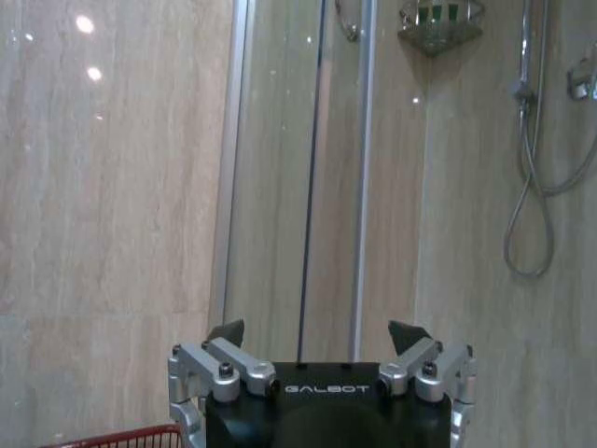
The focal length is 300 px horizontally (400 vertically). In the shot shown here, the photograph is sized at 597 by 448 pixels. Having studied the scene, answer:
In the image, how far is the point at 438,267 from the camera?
119.8 cm

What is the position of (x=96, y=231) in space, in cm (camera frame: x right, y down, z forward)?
(-45.9, 0.5, 68.2)

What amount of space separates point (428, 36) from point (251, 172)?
0.880 meters

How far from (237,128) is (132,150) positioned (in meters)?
0.257

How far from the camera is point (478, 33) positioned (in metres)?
1.155

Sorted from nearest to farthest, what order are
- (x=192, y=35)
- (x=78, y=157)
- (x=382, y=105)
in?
(x=78, y=157) → (x=192, y=35) → (x=382, y=105)

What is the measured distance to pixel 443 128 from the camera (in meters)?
1.244

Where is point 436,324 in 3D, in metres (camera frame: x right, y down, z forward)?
(0.520, 0.278, 1.175)

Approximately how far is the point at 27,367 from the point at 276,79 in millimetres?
787

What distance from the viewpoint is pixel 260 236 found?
882 millimetres

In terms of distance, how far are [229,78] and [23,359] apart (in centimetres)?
66.1

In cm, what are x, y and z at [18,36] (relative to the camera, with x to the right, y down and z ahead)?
(-56.2, -28.4, 61.1)

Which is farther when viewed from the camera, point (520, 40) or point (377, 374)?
point (520, 40)

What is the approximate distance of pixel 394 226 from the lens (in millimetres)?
1216

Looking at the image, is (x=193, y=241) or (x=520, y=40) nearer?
(x=193, y=241)

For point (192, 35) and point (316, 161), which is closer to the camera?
point (316, 161)

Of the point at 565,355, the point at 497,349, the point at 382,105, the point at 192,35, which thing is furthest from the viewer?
the point at 382,105

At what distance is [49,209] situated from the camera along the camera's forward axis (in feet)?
2.096

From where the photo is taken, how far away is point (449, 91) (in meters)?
1.240

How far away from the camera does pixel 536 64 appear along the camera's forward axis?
3.200ft

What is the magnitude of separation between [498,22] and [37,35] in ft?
4.461

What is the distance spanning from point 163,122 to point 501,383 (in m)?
1.160

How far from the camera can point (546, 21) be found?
969 millimetres
